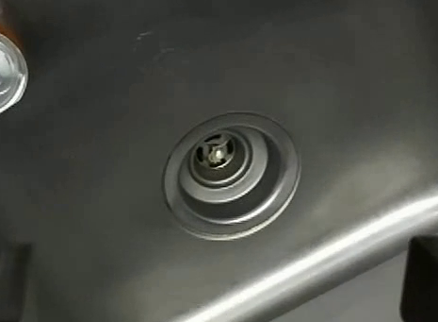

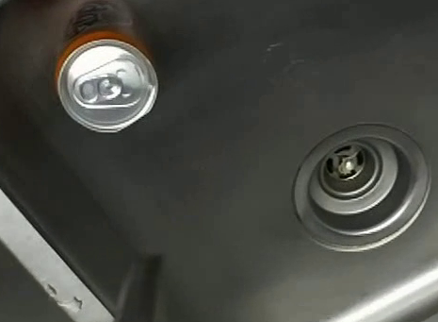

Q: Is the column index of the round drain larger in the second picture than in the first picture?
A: yes
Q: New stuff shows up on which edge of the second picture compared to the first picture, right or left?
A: left
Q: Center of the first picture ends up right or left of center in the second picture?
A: right
